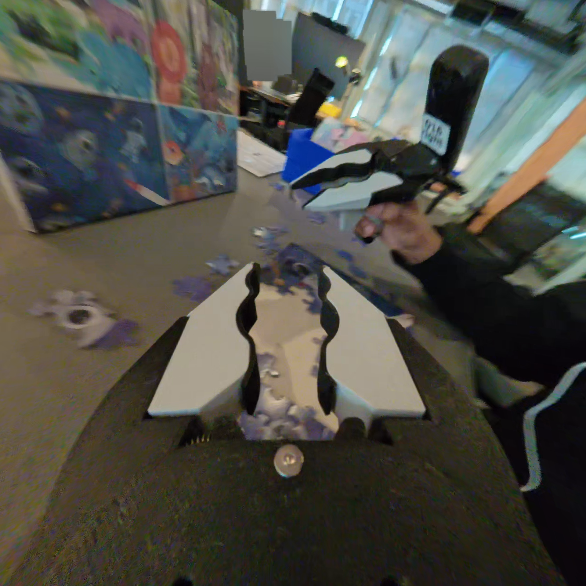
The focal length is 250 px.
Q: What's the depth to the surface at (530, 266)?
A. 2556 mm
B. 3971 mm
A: B
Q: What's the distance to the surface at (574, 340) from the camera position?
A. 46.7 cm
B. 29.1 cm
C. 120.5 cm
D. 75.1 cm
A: B
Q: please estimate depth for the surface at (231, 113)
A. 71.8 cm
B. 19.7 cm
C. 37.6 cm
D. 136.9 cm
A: C
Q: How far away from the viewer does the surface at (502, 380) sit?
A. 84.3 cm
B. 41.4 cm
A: B
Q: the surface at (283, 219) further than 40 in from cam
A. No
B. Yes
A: A
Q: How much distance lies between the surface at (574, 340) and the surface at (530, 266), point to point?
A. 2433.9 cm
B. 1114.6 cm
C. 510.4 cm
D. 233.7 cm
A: C
